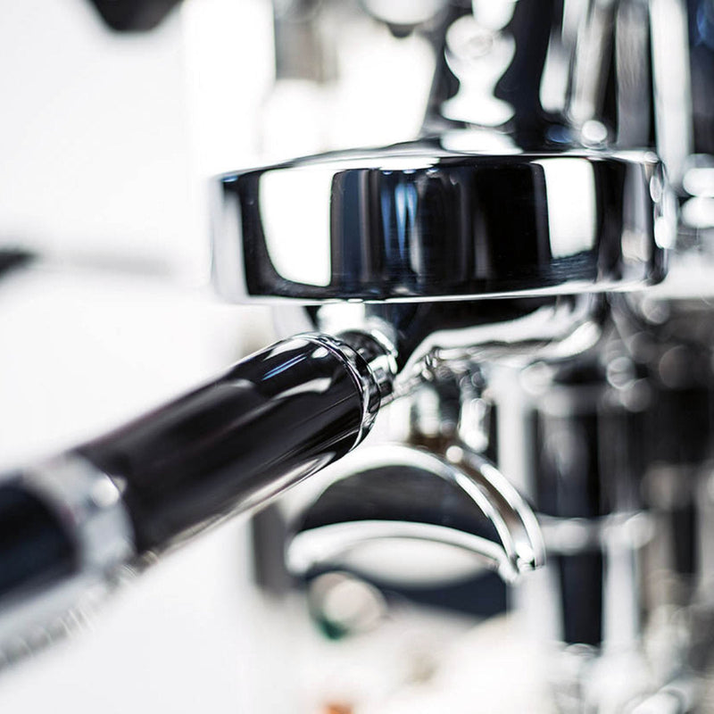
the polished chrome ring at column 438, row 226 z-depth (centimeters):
30
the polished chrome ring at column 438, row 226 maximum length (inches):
4
